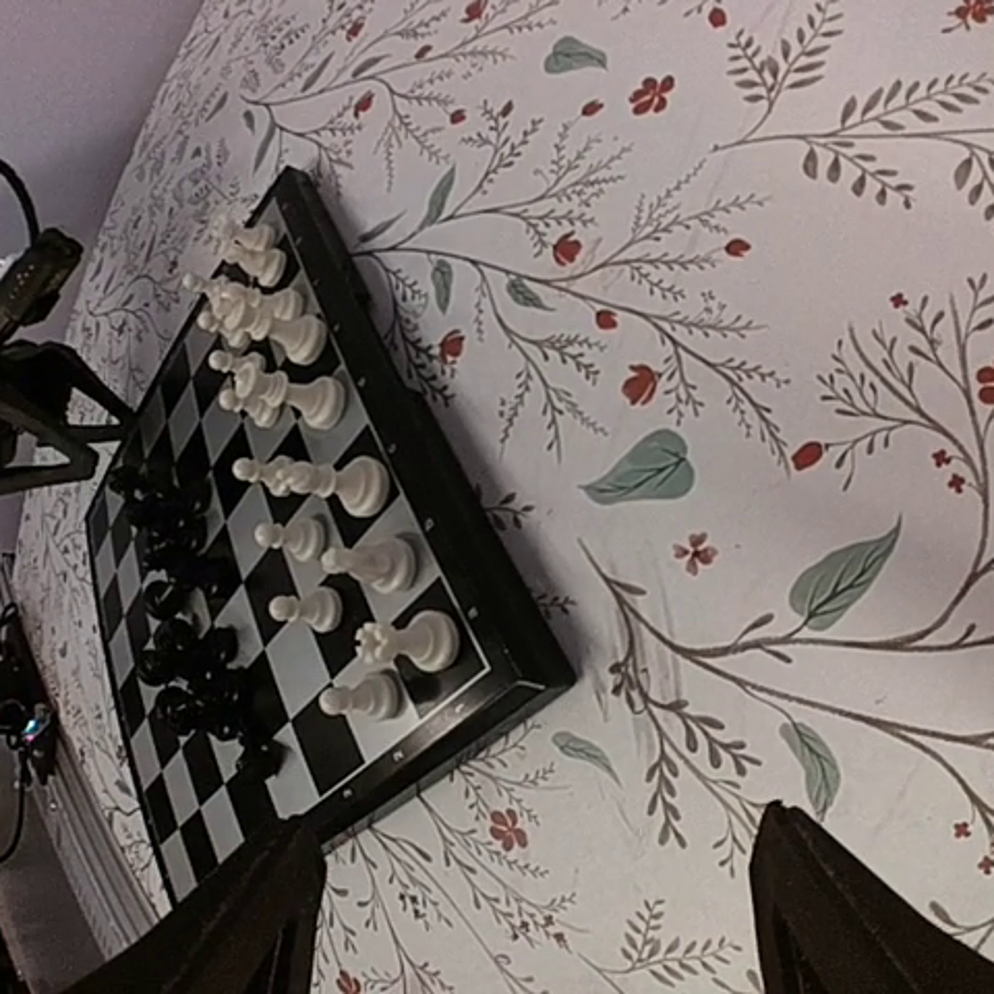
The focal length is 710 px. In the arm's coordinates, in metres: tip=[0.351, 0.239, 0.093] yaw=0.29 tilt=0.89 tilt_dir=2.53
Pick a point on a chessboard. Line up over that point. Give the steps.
Chessboard: pixel (222, 456)
Where the gripper would land: (742, 761)
Error right in the image ≈ -0.219 m
Error up in the image ≈ 0.113 m
Image right, in the arm's axes = (cos(yaw), sin(yaw)) = (cos(0.29), sin(0.29)) = (0.958, 0.286)
Image up, in the arm's axes = (-sin(yaw), cos(yaw)) = (-0.286, 0.958)
Move = error right · image right + error up · image up = -0.219 · (0.958, 0.286) + 0.113 · (-0.286, 0.958) = (-0.242, 0.046) m
Goal = tip + move = (0.351, 0.239) + (-0.242, 0.046) = (0.109, 0.285) m
Length of the move = √((-0.242)² + 0.046²) = 0.246 m
Lined up before moving (within 0.02 m)? 0.246 ≥ 0.02, so no
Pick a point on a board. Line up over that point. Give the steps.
Board: pixel (346, 771)
Where the gripper would land: (742, 761)
Error right in the image ≈ -0.127 m
Error up in the image ≈ -0.011 m
Image right, in the arm's axes = (cos(yaw), sin(yaw)) = (cos(0.29), sin(0.29)) = (0.958, 0.286)
Image up, in the arm's axes = (-sin(yaw), cos(yaw)) = (-0.286, 0.958)
Move = error right · image right + error up · image up = -0.127 · (0.958, 0.286) + (-0.011) · (-0.286, 0.958) = (-0.119, -0.047) m
Goal = tip + move = (0.351, 0.239) + (-0.119, -0.047) = (0.232, 0.192) m
Length of the move = √((-0.119)² + (-0.047)²) = 0.128 m
Lined up before moving (within 0.02 m)? 0.128 ≥ 0.02, so no
